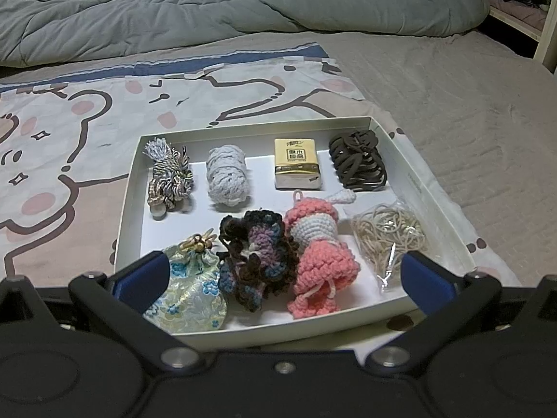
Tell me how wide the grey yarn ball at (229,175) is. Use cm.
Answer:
4.8 cm
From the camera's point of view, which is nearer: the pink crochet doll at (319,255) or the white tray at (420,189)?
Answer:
the pink crochet doll
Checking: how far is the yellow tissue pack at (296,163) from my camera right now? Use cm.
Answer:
43.5 cm
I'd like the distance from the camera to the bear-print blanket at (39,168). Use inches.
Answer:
16.9 in
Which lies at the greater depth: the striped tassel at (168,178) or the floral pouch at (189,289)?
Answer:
the striped tassel
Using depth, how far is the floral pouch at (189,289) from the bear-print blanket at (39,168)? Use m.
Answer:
0.325 m
